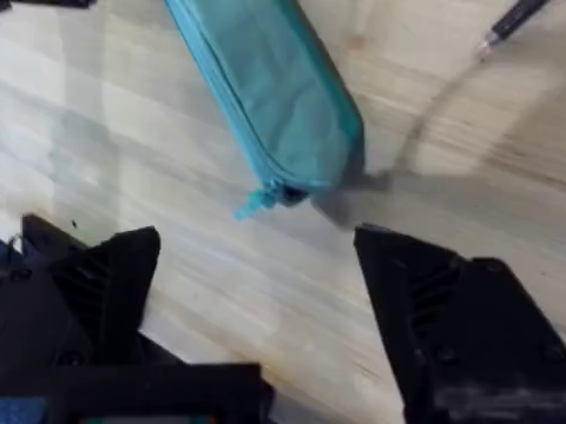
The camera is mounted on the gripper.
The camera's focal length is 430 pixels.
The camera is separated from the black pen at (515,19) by 26.3 cm.
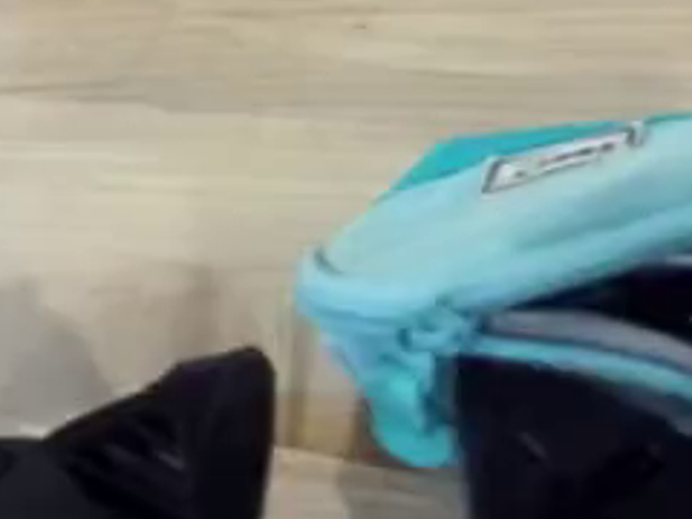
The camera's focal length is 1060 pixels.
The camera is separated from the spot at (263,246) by 29.7 cm.
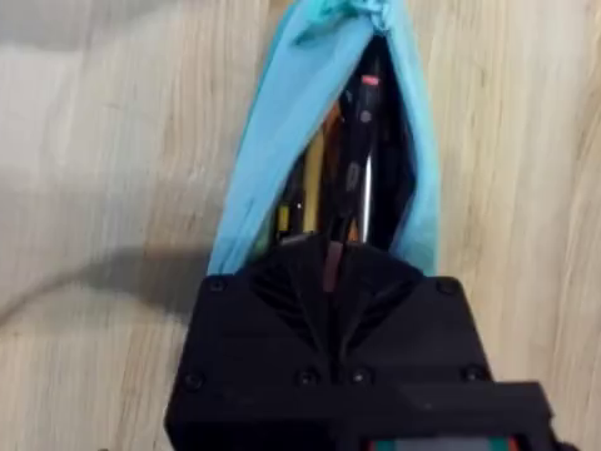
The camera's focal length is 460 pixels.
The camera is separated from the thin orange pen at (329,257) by 18.0 cm.
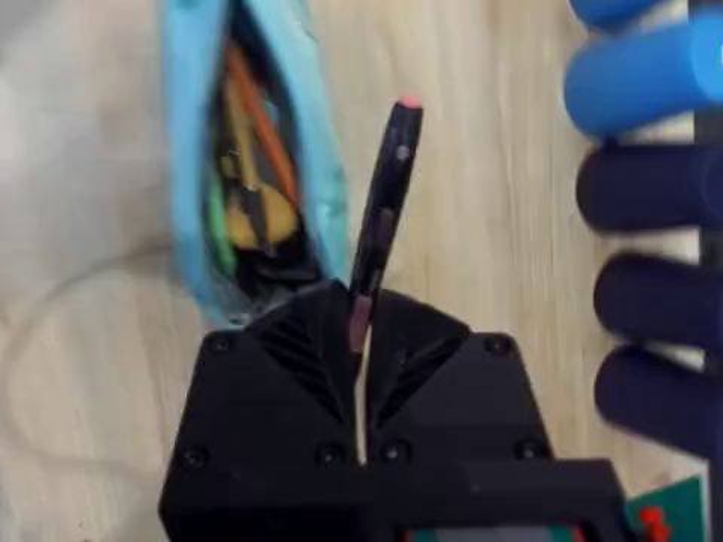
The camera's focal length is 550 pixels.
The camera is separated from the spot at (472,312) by 41.8 cm.
